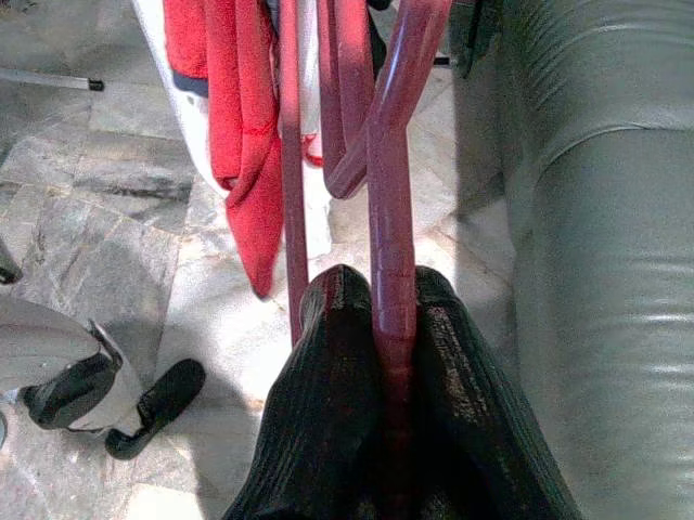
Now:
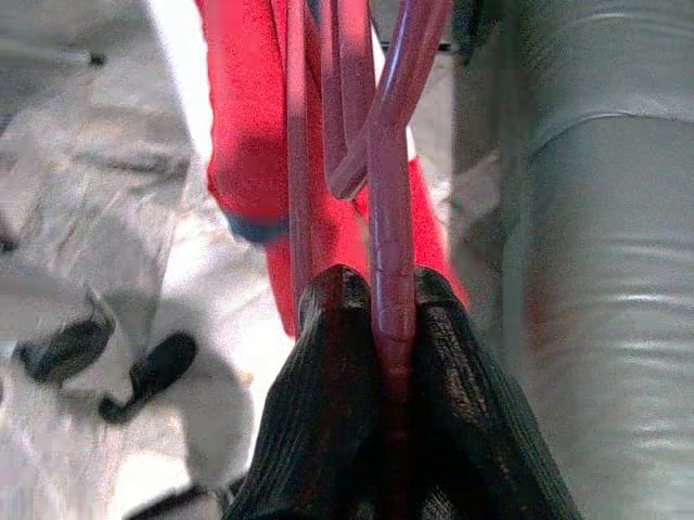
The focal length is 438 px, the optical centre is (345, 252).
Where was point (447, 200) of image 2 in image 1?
[453, 214]
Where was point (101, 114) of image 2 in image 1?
[101, 139]
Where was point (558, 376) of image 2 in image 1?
[584, 400]
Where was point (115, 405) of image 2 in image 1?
[122, 438]
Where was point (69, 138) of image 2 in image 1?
[70, 164]
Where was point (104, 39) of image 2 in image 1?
[105, 64]
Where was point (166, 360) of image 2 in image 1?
[173, 389]
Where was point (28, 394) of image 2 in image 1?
[33, 429]
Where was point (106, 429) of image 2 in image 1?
[114, 463]
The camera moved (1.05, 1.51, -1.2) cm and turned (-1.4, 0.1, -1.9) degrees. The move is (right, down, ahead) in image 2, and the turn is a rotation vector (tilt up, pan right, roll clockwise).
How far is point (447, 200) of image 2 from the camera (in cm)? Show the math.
Same point in image 1: (453, 214)
Lens distortion: small
Without the rotation = (453, 214) rotated by (1.4, -0.1, 1.9) degrees = (454, 207)
Shift in x = 454 - 447 = 7 px, too small to triangulate
Estimated depth ≈ 84.3 cm
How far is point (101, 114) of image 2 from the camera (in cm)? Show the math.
Same point in image 1: (101, 139)
Lens distortion: small
Without the rotation = (101, 139) rotated by (1.4, -0.1, 1.9) degrees = (102, 119)
Shift in y = 119 - 114 = 5 px, too small to triangulate
Estimated depth ≈ 89.9 cm
